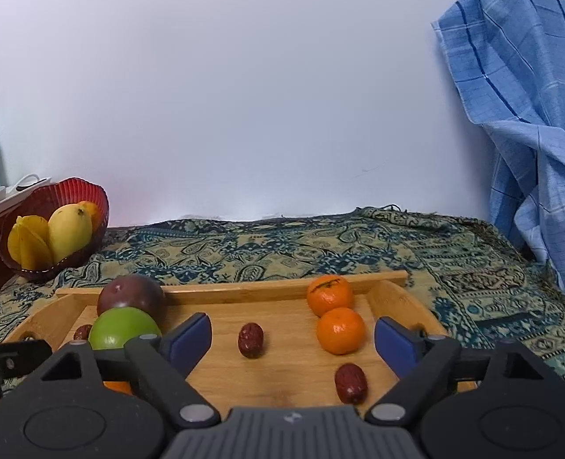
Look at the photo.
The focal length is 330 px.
Input: is the point at column 453, row 322 more distant from the lens than the point at column 396, row 269
[a] No
[b] Yes
Output: [a] No
Input: I need to know: is the point at column 79, row 298 over 0.71 m from the camera?
[a] No
[b] Yes
Output: [a] No
Input: Of the point at column 555, row 279 and the point at column 368, row 82, which lies nearer to the camera?
[a] the point at column 555, row 279
[b] the point at column 368, row 82
Output: [a] the point at column 555, row 279
Input: Depth comparison between the point at column 540, row 328 and the point at column 384, row 11: which is farther?
[a] the point at column 384, row 11
[b] the point at column 540, row 328
Output: [a] the point at column 384, row 11
Input: Give me the direct distance from the point at column 540, row 328 to the point at column 79, row 298.
[a] 0.170 m
[b] 0.285 m
[c] 0.800 m
[d] 0.478 m
Output: [d] 0.478 m
